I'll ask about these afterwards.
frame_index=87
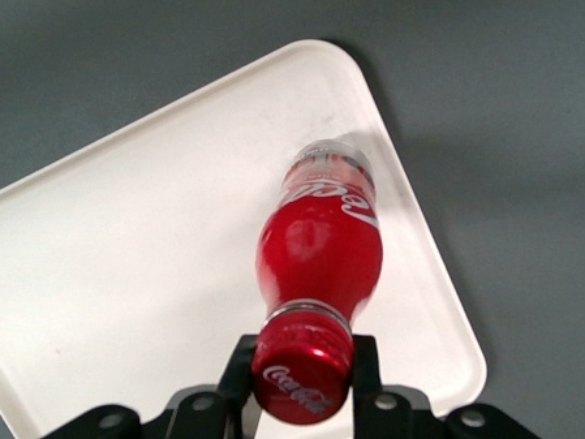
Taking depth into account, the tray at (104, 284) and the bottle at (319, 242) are 25.1 cm apart.
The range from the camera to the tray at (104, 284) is 37.9 cm.
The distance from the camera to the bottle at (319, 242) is 17.9 cm.
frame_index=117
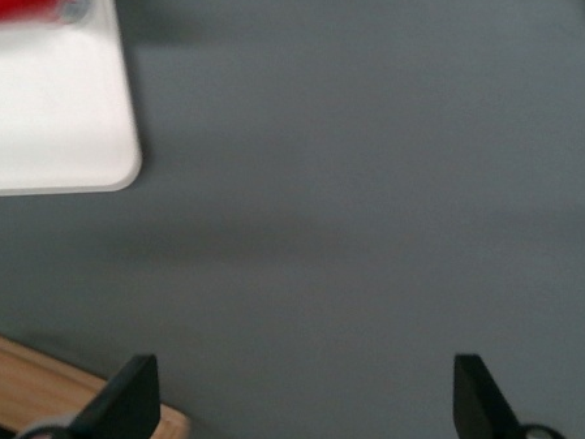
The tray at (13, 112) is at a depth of 47.1 cm.
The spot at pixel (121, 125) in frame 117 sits 46.6 cm from the camera.
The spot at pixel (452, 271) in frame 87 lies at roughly 32.3 cm from the camera.
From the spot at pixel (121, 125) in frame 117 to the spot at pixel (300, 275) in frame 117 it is 22.2 cm.
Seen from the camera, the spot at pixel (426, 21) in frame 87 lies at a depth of 28.2 cm.
